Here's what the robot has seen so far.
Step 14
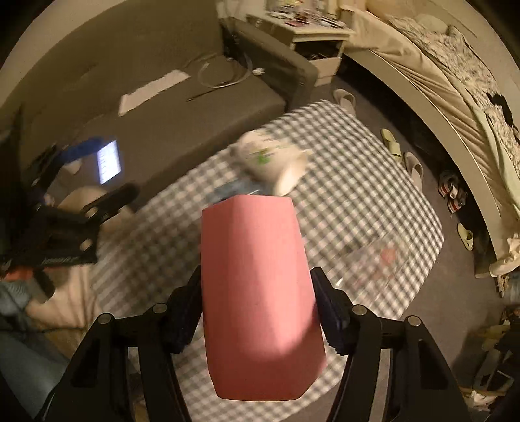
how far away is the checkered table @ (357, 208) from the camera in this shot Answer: 28.8 cm
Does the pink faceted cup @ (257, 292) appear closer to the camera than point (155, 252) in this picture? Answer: Yep
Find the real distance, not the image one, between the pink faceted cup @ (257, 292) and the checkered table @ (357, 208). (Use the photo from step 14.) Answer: 26.7 cm
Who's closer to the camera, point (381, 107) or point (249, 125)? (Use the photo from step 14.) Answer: Point (249, 125)
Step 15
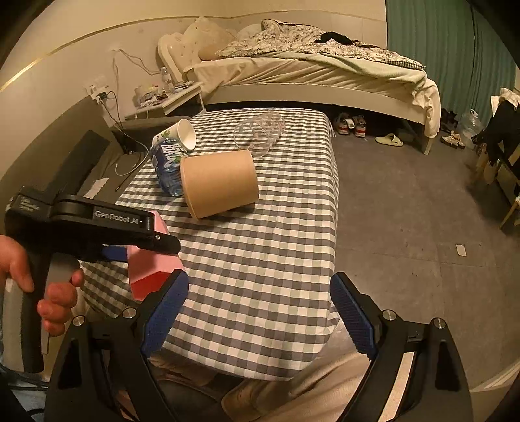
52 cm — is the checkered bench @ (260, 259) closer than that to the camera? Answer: Yep
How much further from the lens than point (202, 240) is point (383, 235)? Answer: 55.2 cm
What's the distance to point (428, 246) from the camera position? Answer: 72.1 cm
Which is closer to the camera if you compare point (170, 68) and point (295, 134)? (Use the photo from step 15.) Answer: Point (295, 134)
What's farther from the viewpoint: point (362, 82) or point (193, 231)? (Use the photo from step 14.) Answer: Point (362, 82)
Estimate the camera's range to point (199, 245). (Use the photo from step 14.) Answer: 26.1 cm
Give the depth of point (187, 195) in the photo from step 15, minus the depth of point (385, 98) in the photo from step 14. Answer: -85.5 cm
